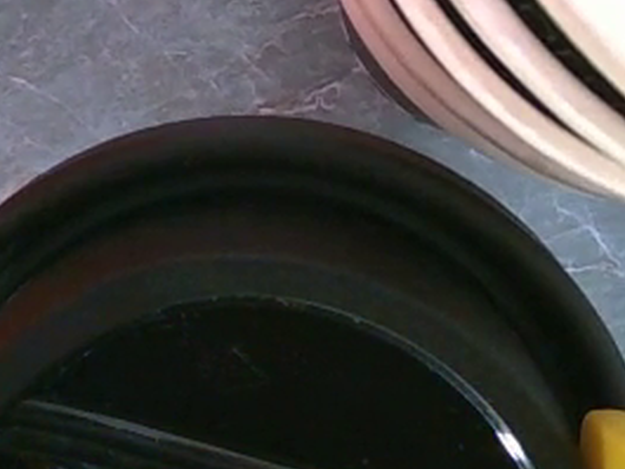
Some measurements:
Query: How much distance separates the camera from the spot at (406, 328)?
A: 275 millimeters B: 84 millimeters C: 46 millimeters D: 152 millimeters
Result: B
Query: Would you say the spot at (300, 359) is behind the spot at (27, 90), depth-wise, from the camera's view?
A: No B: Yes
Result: A
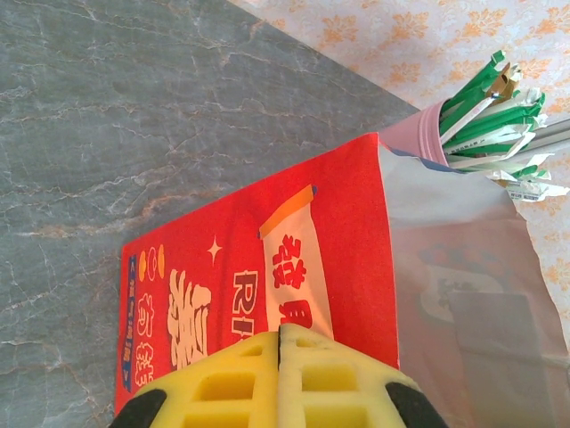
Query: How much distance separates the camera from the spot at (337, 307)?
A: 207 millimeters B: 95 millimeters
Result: B
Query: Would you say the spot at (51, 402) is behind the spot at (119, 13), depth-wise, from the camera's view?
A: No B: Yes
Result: A
